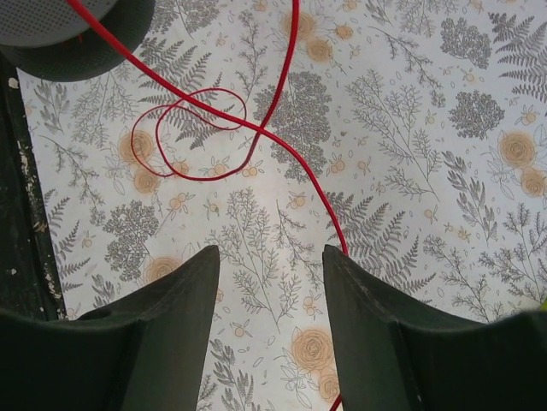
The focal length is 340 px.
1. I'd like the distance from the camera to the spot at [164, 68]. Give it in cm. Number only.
39.1
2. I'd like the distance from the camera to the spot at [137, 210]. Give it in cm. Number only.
36.4
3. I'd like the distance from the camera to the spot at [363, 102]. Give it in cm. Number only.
38.2
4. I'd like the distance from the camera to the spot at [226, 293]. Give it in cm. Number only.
34.9
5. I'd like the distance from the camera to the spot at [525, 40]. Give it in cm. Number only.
39.4
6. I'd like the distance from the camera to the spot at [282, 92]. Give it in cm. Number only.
38.5
